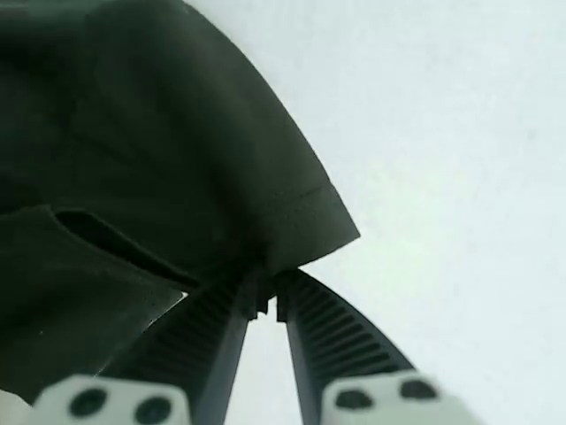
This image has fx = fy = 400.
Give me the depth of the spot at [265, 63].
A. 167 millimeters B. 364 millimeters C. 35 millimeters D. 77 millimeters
A.
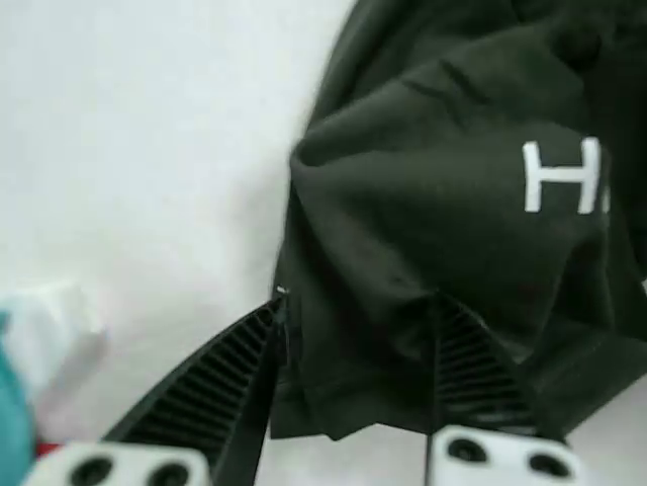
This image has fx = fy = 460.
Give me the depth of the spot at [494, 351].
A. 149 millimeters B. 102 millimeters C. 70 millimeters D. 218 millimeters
B.
